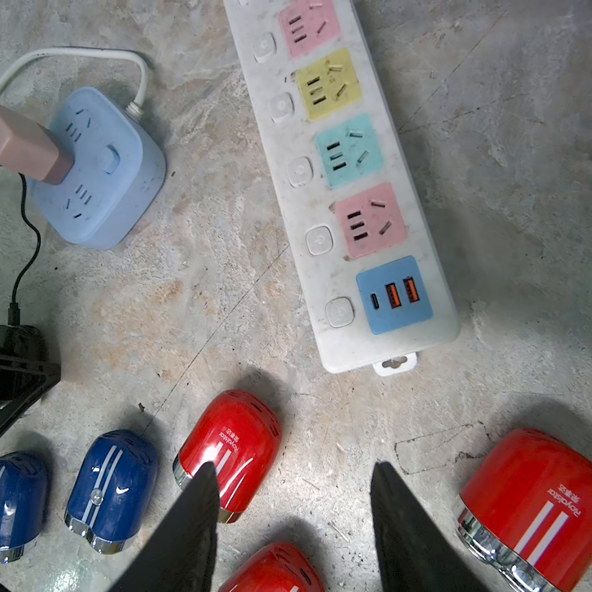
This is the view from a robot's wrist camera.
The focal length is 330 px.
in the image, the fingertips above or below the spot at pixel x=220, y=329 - Below.
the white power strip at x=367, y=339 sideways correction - Right by 4 centimeters.
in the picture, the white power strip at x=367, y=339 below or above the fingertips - Above.
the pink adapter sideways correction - Left by 18 centimeters.
